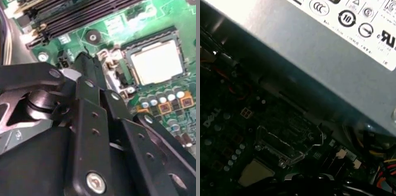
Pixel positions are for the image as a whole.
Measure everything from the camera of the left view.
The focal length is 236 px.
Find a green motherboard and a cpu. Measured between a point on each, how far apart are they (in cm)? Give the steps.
Green motherboard: at (189, 19), depth ≈ 16.9 cm
Cpu: at (156, 62), depth ≈ 18.2 cm
Offset in the image plane ≈ 3.6 cm
Depth offset = 18.2 − 16.9 = 1.3 cm
Distance = √(offset in the image plane² + depth offset²) = √(3.6² + 1.3²) = 3.8 cm
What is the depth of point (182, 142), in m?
0.22
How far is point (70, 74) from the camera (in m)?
0.13
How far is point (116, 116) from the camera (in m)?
0.11
